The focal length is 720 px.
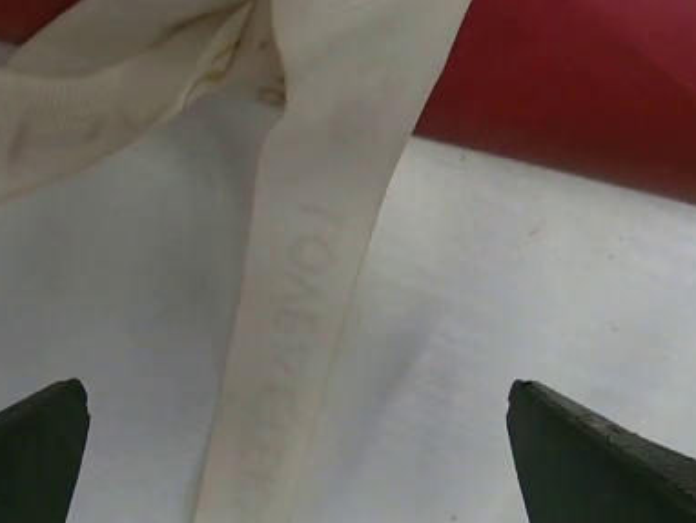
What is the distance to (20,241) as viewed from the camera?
155 millimetres

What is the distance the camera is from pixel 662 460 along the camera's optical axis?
9.9 cm

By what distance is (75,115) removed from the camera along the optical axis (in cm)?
11.3

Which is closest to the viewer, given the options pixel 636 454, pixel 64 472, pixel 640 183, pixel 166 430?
pixel 636 454

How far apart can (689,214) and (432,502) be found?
99 mm

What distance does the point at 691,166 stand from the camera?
140 mm

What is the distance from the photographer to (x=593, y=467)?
107mm

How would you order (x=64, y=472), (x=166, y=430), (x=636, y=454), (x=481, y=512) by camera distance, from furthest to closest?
(x=481, y=512) > (x=166, y=430) > (x=64, y=472) > (x=636, y=454)

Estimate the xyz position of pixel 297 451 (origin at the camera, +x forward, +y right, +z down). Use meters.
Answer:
(0.183, -0.013, 0.049)

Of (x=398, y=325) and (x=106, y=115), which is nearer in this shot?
(x=106, y=115)

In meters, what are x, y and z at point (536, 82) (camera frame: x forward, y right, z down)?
(0.124, 0.031, -0.030)

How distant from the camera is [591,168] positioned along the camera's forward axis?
14.6 centimetres

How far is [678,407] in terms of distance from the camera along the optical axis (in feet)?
0.645

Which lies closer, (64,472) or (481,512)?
(64,472)

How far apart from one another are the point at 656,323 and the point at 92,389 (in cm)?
14.3

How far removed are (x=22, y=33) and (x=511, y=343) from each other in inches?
5.08

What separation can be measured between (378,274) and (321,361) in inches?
1.00

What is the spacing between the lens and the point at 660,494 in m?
0.087

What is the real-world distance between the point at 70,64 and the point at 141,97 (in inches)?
0.55

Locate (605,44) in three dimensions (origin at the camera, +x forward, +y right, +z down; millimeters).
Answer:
(119, 41, -34)

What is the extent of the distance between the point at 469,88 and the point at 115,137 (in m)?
0.060

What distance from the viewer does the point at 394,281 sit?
0.172m

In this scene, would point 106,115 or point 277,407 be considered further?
point 277,407
